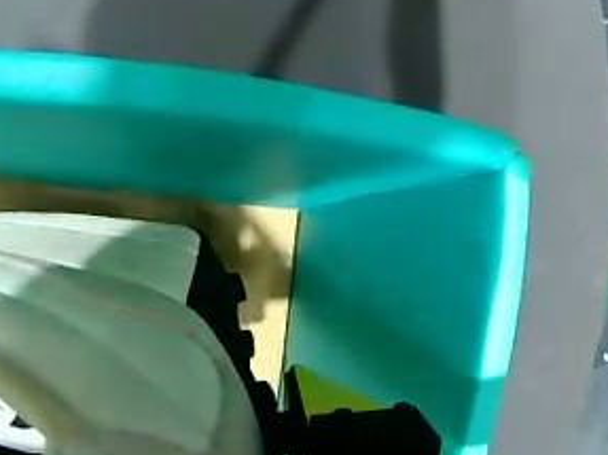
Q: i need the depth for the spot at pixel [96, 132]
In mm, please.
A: 83 mm
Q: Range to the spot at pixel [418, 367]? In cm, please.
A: 11.1 cm
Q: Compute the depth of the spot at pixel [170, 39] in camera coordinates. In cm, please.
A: 19.7 cm
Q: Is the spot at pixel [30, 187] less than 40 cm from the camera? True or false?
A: true
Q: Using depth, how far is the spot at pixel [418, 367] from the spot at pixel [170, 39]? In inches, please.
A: 7.1 in
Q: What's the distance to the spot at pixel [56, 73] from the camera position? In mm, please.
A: 60 mm
